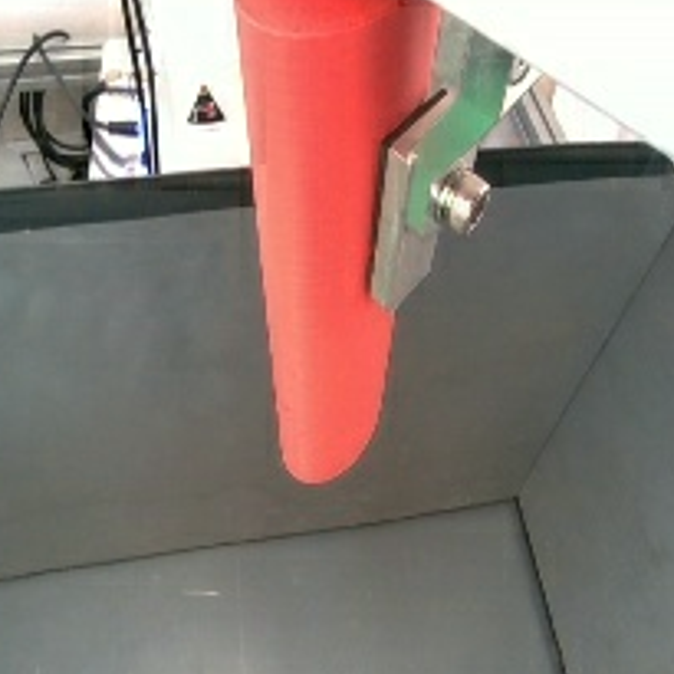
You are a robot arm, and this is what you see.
Checking: how far is the surface at (175, 281) from my camera right now? (in centimeters) Tell me briefly. Looks like 38.1 centimeters.
Is the surface at (57, 383) set back farther from the camera than the surface at (281, 261)? Yes or no? yes
closest to cam between the surface at (429, 583) and the surface at (313, 327)? Tell me briefly. The surface at (313, 327) sits closer.
How far is the surface at (93, 494) from me, looking through this camera? (in centimeters) Tell me briefly. 40.1 centimeters.
Please give distance of the surface at (281, 261) from the surface at (93, 494). (in centimeters) Tell me briefly. The distance is about 33.7 centimeters.
Check whether the distance from the camera to the surface at (24, 159) is below 200 centimeters. Yes or no? yes
Roughly how far is the surface at (24, 159) from the surface at (57, 383) in the actual scene? (in centimeters) Tell me briefly. Roughly 59.9 centimeters in a straight line.
